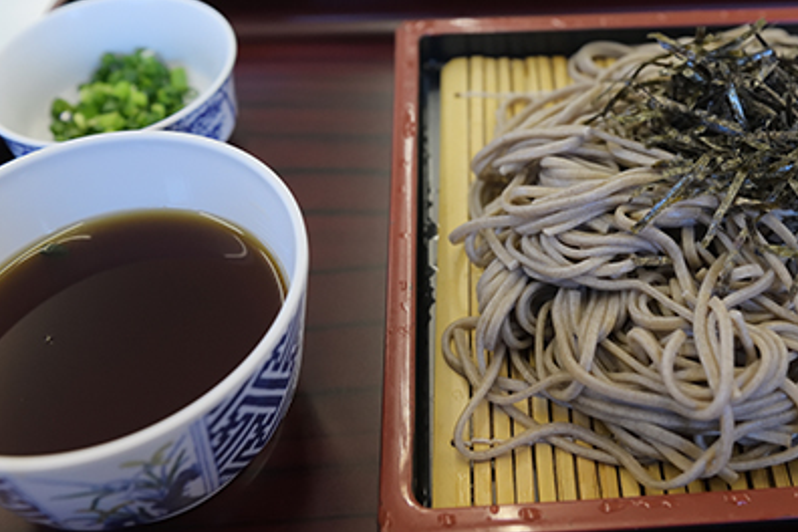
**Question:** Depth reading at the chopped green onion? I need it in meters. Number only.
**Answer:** 0.329

